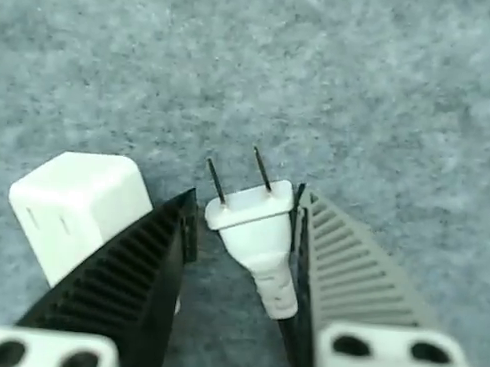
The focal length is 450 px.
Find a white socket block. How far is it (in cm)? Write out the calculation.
Location: (77, 203)
Edges: (27, 238), (137, 167)
Size in the image = √((137 - 27)² + (238 - 167)²) = 131 px
True size ≈ 3.3 cm
Distance from the camera = focal length × true size / size in the image = 450 × 3.3 / 131 = 11.3 cm
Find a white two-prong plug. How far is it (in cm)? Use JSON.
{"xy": [254, 228], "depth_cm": 11.9}
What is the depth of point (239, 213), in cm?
11.8
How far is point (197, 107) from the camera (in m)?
0.12
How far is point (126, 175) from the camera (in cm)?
11.2
